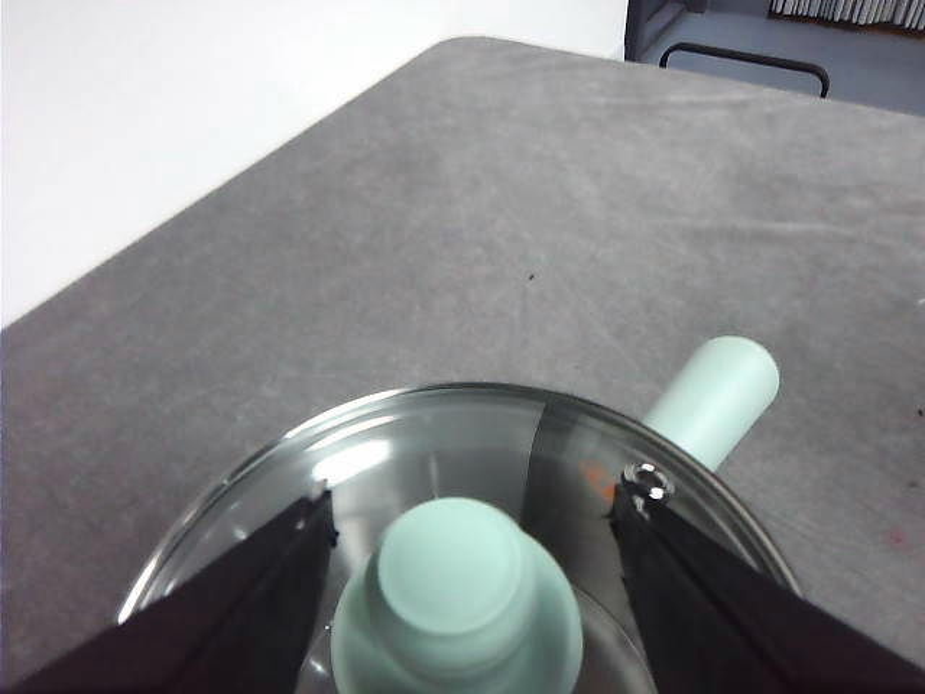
the lid at 541,454 observed depth	19.7 cm
the lid at 541,454 L/R	right
